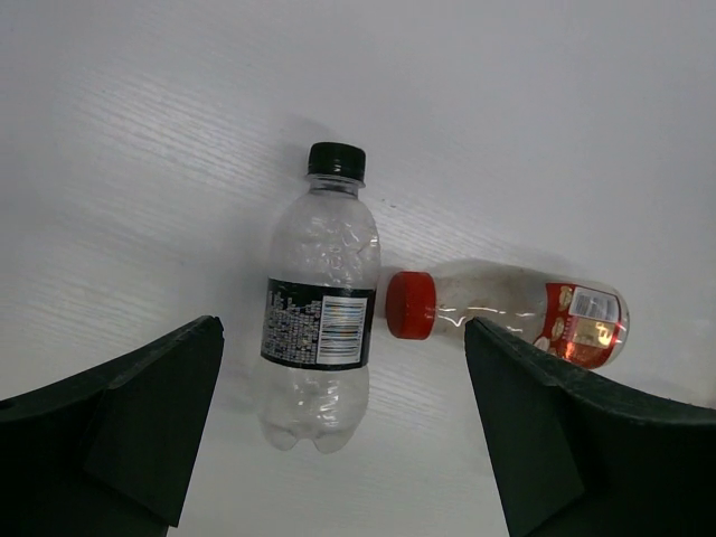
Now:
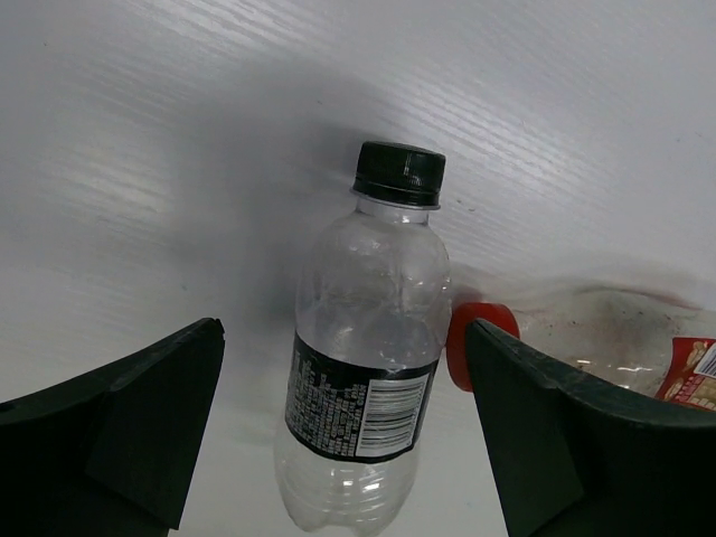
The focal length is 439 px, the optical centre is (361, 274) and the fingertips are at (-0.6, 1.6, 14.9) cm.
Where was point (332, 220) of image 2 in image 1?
[293, 200]
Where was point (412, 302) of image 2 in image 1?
[351, 243]
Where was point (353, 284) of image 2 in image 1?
[309, 232]
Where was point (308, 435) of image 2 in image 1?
[279, 353]
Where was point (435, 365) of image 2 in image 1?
[373, 296]
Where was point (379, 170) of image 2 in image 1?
[323, 158]
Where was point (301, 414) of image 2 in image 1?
[273, 338]
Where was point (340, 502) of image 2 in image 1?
[307, 410]
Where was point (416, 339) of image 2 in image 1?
[355, 268]
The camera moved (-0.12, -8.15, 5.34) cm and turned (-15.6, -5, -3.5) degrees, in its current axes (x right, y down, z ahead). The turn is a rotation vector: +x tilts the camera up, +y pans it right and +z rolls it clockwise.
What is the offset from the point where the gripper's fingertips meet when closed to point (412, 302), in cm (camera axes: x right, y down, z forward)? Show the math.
Match in image 1: (351, 243)
Lens distortion: small
Without the rotation = (351, 243) rotated by (15.6, 5, 3.5) degrees = (396, 118)
Shift in y = 118 - 302 = -184 px
Pixels from centre = 118 - 274 = -156 px
Depth = (focal length * move down - pixels from centre * move ahead) / shift = (439 * (-8.15) - (-156) * 5.34) / (-184) = (-3577.85 - (-833.04)) / (-184) = -2744.81 / (-184) = 14.9 cm
Right of the camera = (x - centre x) * depth / focal length = (412 - 361) * 14.9 / 439 = 1.7 cm
Down from the camera = (y - centre y) * depth / focal length = (302 - 274) * 14.9 / 439 = 1.0 cm
Offset = (right, down, depth) - fingertips = (1.7, 1.0, 14.9) - (-0.6, 1.6, 14.9) = (2.3, -0.6, 0.0) cm
Between the fingers? maybe
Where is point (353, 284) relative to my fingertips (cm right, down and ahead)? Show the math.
Match in image 1: (309, 232)
Lens distortion: small
Without the rotation = (309, 232) rotated by (15.6, 5, 3.5) degrees = (352, 103)
Shift in y = 103 - 284 = -181 px
Pixels from centre = 103 - 274 = -171 px
Depth = (focal length * move down - pixels from centre * move ahead) / shift = (439 * (-8.15) - (-171) * 5.34) / (-181) = (-3577.85 - (-913.14)) / (-181) = -2664.71 / (-181) = 14.7 cm
Right of the camera = (x - centre x) * depth / focal length = (353 - 361) * 14.7 / 439 = -0.3 cm
Down from the camera = (y - centre y) * depth / focal length = (284 - 274) * 14.7 / 439 = 0.3 cm
Offset = (right, down, depth) - fingertips = (-0.3, 0.3, 14.7) - (-0.6, 1.6, 14.9) = (0.3, -1.3, -0.2) cm
Between the fingers? maybe
